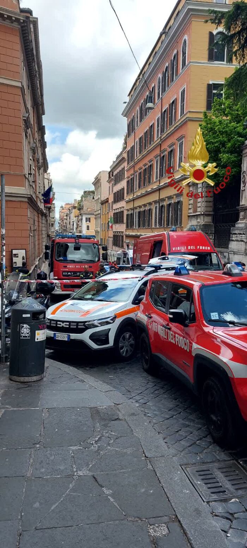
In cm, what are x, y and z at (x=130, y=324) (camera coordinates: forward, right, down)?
(752, 14, 98)

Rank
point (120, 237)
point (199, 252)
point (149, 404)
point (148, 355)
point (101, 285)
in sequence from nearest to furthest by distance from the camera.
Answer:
point (149, 404) → point (148, 355) → point (101, 285) → point (199, 252) → point (120, 237)

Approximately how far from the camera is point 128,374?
6652 mm

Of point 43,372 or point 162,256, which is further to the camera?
point 162,256

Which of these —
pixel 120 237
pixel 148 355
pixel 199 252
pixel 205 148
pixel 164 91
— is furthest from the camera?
pixel 120 237

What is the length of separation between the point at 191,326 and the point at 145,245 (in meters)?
10.5

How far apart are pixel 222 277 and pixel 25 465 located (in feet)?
10.7

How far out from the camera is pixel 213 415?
416cm

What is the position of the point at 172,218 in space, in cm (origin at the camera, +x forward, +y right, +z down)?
(2900, 365, -417)

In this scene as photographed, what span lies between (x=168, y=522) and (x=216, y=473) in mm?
937

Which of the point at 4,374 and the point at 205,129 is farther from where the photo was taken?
the point at 205,129

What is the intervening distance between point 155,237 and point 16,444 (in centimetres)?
1064

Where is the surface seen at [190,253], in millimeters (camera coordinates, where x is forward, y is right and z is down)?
(12375, 2159, -669)

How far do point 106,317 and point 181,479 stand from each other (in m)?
3.88

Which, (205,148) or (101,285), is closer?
(101,285)

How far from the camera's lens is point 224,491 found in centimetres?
337

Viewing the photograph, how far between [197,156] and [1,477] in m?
18.5

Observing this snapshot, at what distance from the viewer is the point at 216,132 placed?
1869 centimetres

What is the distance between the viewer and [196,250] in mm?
12430

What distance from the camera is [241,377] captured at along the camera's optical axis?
362 cm

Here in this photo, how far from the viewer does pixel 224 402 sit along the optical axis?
3873mm

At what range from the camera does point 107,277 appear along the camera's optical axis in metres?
9.10

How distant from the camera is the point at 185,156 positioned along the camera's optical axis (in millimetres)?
25531
